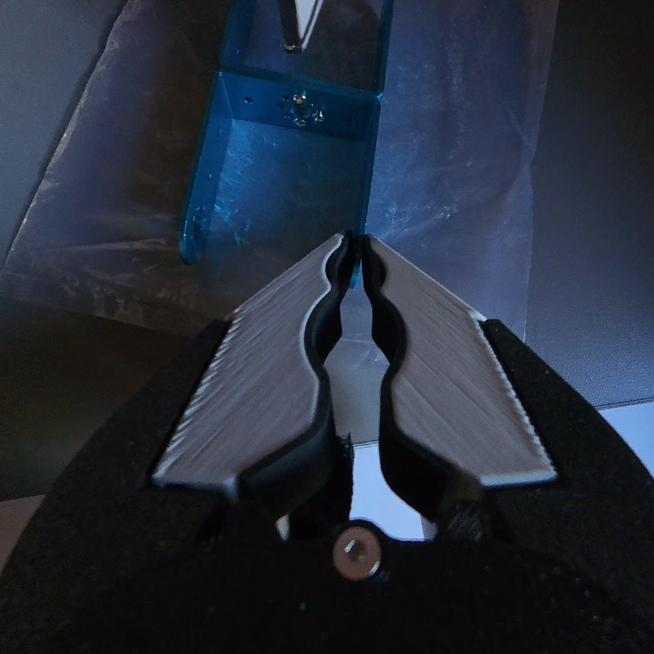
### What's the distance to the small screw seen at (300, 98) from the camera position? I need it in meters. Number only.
0.140

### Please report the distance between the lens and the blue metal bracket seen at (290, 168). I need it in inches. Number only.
6.2

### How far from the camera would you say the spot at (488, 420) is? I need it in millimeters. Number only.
73

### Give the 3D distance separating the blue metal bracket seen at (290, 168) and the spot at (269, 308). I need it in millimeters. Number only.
80

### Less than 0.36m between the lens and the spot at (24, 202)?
Yep

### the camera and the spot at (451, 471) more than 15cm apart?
Nope

